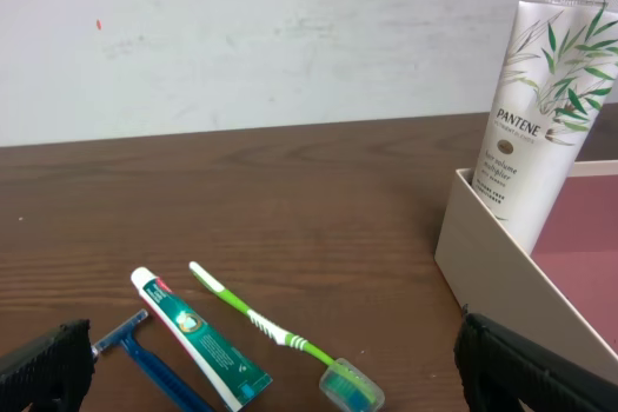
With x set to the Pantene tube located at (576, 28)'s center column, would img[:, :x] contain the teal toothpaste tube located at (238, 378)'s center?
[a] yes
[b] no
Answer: [a] yes
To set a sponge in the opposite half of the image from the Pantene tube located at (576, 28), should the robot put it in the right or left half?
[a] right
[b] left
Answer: [b] left
